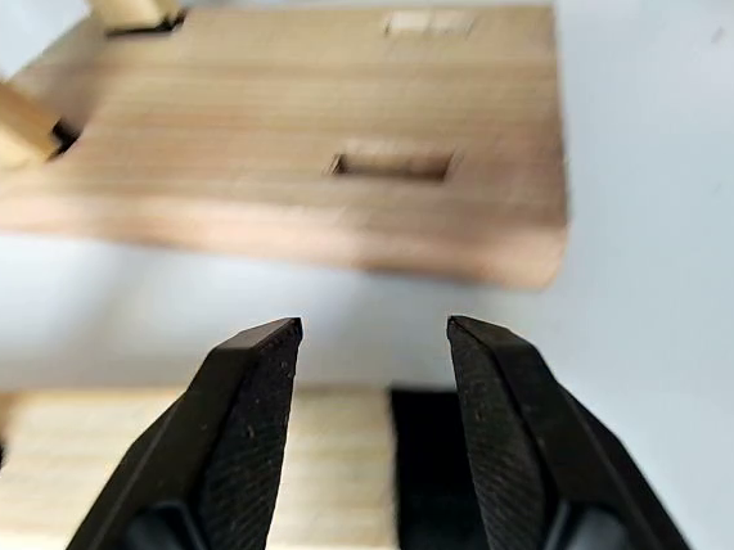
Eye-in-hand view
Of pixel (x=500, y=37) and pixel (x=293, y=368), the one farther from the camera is pixel (x=500, y=37).
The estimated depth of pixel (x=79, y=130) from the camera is 155 millimetres.
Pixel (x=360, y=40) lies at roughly 173 millimetres from the camera.
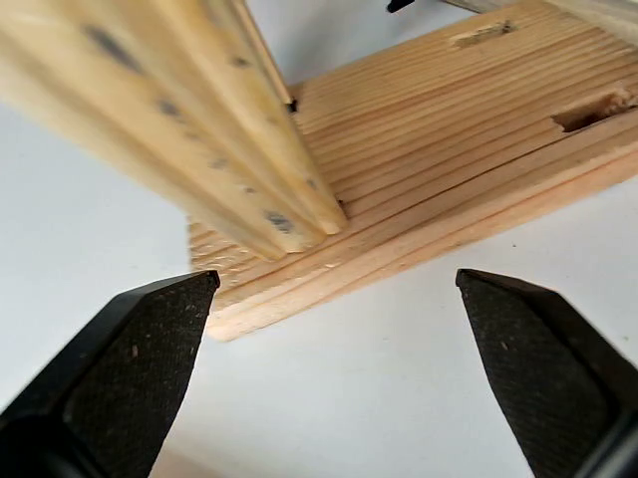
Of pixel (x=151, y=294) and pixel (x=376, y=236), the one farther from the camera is pixel (x=376, y=236).
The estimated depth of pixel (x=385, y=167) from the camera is 148 millimetres.
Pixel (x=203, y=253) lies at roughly 141 millimetres from the camera.
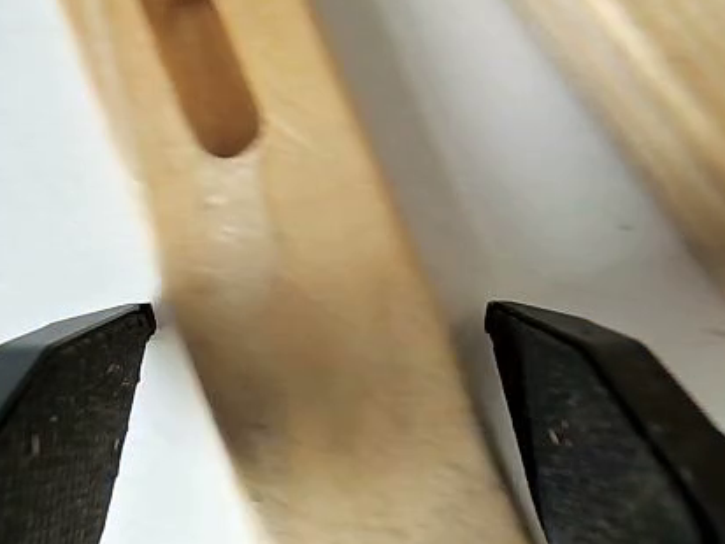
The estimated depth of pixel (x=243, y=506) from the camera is 89 millimetres.
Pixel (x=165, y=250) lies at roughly 90 millimetres from the camera.
